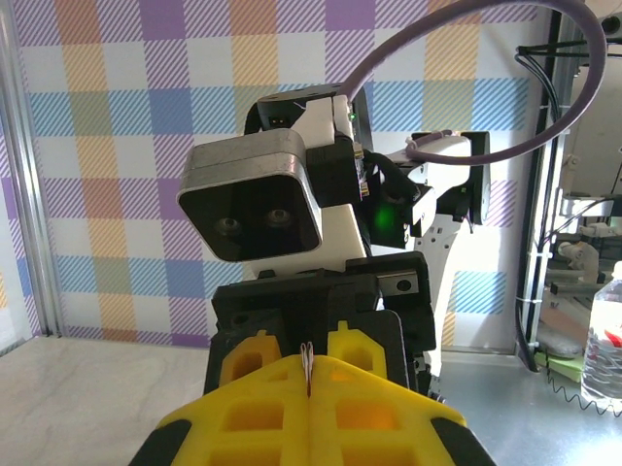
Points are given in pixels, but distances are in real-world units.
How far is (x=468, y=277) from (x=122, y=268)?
2.414ft

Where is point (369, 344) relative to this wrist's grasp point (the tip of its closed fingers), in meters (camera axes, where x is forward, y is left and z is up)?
(0.035, -0.021, -0.002)

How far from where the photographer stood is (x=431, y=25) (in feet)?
0.573

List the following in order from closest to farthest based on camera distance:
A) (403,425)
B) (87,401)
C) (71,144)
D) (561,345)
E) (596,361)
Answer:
(403,425), (596,361), (87,401), (561,345), (71,144)

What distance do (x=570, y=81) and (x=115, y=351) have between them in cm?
95.3

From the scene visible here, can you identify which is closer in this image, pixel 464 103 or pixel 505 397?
pixel 505 397

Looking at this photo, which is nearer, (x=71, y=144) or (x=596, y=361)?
(x=596, y=361)

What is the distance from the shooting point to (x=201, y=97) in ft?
2.412

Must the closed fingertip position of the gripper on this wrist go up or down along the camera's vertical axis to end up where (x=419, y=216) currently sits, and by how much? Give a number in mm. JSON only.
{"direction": "up", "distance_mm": 49}

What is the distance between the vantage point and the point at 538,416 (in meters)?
0.570

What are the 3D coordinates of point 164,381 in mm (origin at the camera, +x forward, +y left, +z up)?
(669, 248, -259)

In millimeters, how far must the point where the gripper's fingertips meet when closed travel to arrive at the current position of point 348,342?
39

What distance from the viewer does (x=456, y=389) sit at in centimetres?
63.7

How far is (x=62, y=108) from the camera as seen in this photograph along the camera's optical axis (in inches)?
30.88

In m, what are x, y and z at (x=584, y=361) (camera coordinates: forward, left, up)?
(0.601, -0.444, -0.203)

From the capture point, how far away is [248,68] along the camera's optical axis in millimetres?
707

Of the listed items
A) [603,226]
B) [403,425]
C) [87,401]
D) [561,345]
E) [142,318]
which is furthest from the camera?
[603,226]

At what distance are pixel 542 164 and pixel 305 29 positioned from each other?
0.471m

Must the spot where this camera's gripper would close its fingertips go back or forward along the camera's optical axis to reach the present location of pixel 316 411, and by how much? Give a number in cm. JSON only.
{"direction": "back", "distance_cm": 2.6}

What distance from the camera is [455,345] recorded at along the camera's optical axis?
30.37 inches

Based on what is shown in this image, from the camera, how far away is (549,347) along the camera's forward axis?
69.1cm

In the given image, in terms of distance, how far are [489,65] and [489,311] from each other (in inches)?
17.82

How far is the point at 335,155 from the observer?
0.122 m

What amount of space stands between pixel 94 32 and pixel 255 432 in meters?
0.891

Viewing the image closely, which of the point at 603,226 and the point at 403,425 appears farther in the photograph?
the point at 603,226

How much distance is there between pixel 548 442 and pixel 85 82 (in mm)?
1011

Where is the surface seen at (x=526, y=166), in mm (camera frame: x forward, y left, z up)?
(672, -392, 121)
